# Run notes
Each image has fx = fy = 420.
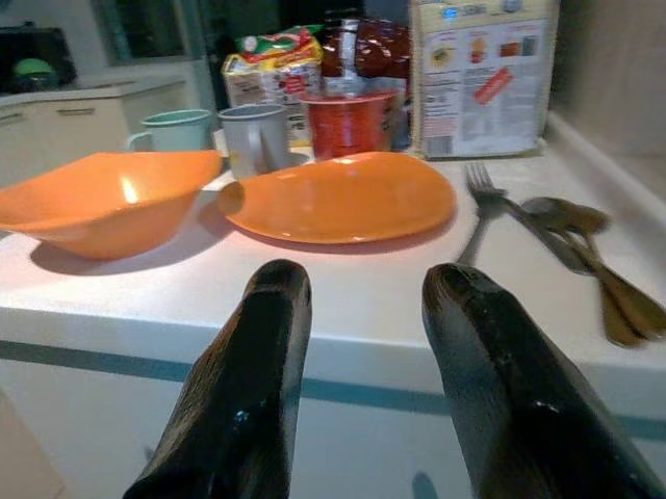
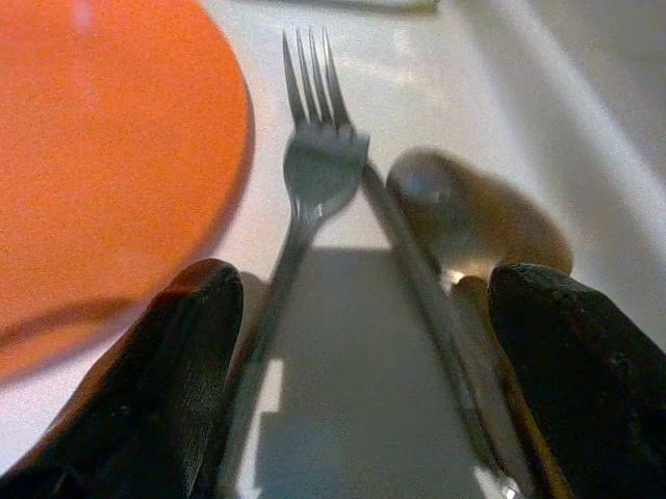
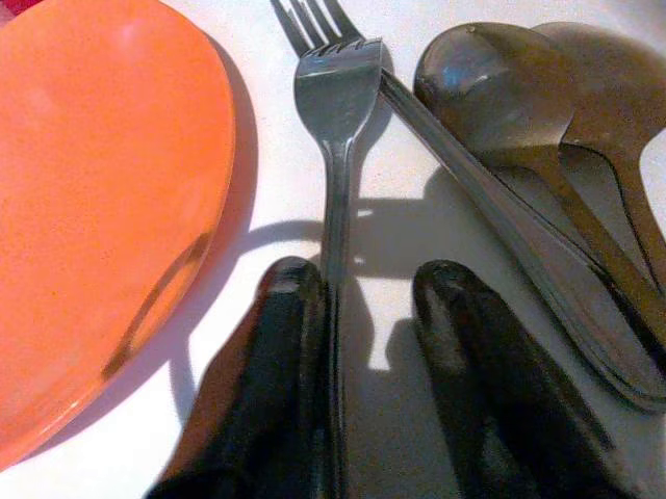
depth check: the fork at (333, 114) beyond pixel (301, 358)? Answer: yes
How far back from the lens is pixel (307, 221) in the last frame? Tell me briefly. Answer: It's about 12.2cm away.
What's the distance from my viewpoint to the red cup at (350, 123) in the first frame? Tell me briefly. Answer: About 48.9cm from the camera.
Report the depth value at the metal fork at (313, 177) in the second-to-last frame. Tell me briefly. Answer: It's 14.2cm away.
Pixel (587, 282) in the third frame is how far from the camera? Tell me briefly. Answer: 9.8cm or so.
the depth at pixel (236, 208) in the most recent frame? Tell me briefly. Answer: Looks like 13.2cm.
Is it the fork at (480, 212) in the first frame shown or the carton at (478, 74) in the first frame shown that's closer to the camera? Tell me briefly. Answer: The fork is closer.
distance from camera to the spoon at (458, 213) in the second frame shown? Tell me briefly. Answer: 13.5cm or so.
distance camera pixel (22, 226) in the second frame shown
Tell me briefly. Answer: About 11.2cm.
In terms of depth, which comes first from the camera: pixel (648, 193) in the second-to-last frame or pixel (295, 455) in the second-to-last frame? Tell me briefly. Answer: pixel (295, 455) in the second-to-last frame
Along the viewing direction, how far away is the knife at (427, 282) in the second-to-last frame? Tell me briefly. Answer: Its depth is about 12.2cm.
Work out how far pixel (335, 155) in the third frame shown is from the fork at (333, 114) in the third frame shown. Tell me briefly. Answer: Straight line: 1.3cm.
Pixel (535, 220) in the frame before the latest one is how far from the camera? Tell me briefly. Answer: Maybe 13.9cm.
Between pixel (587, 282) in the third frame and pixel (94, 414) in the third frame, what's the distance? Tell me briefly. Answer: roughly 13.3cm
